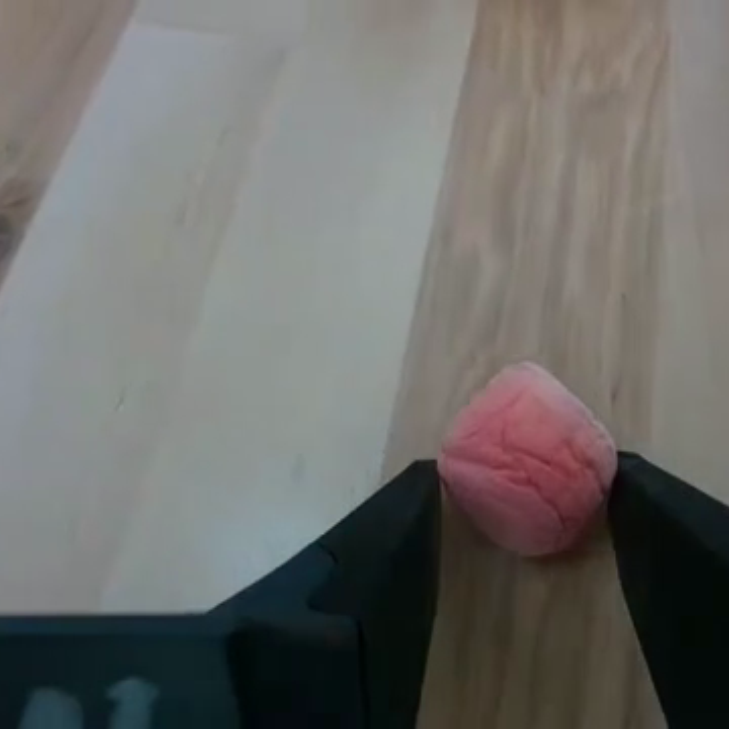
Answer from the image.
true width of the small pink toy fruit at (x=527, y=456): 2.8 centimetres
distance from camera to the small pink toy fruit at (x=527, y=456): 10.1 centimetres
